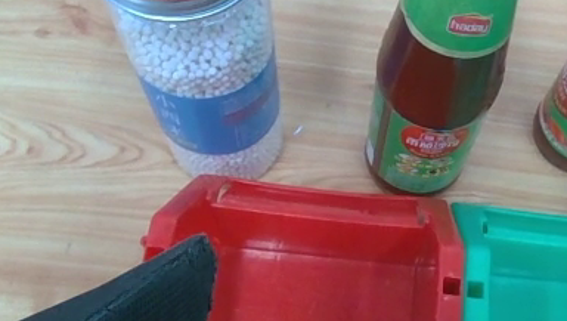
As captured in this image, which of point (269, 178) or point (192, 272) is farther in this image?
point (269, 178)

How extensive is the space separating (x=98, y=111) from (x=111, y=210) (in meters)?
0.059

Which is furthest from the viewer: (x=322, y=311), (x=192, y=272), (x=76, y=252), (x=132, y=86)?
(x=132, y=86)

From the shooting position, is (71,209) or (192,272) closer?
(192,272)

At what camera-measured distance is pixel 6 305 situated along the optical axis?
1.061 ft

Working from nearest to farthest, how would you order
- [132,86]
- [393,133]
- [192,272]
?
1. [192,272]
2. [393,133]
3. [132,86]

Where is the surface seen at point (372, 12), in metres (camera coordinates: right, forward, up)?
(0.055, 0.390, 0.089)

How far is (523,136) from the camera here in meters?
0.348

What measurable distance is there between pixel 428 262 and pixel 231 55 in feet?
0.381

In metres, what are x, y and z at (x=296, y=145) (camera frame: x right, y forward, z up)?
(0.008, 0.353, 0.008)

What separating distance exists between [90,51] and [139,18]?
0.558 ft

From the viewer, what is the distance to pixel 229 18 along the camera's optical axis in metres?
0.231

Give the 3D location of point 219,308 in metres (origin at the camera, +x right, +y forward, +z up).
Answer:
(-0.030, 0.314, -0.072)

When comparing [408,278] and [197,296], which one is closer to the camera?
[197,296]

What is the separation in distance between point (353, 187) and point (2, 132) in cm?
18.6

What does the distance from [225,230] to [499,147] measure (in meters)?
0.158

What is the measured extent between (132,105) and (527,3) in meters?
0.244

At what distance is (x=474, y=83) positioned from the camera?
23.7 centimetres

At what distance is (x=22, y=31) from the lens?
393mm

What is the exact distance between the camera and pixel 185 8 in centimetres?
21.9

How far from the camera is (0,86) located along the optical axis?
1.240 feet

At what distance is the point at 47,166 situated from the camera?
0.355 meters

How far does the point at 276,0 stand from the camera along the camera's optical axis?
0.397 metres
